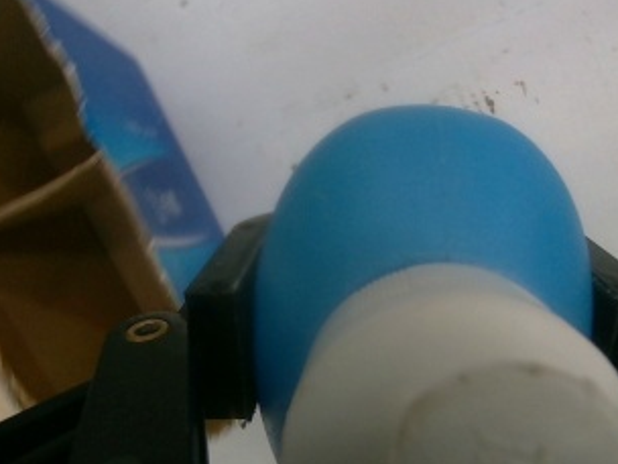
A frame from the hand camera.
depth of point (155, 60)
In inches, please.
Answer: Estimated at 14.5 in.
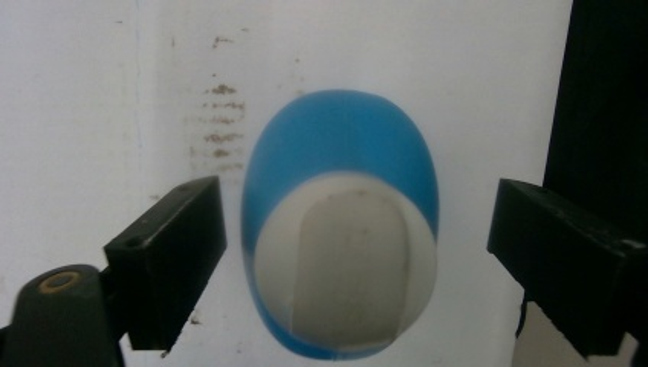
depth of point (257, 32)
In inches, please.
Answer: Estimated at 9.1 in.
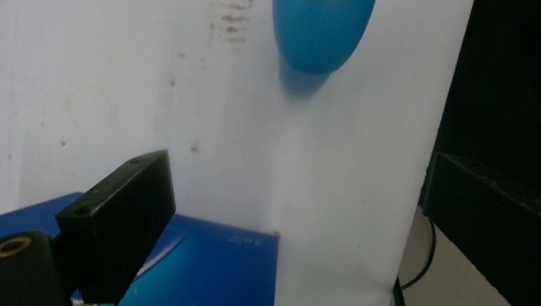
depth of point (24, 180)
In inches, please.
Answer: Estimated at 12.8 in.
